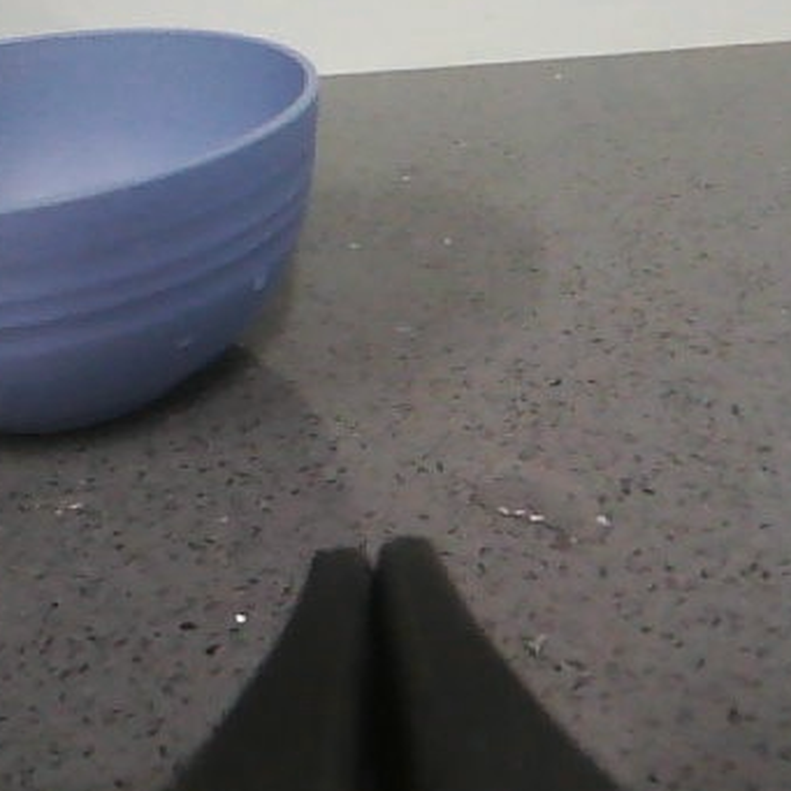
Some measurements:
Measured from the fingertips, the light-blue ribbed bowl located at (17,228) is 0.130 m away.
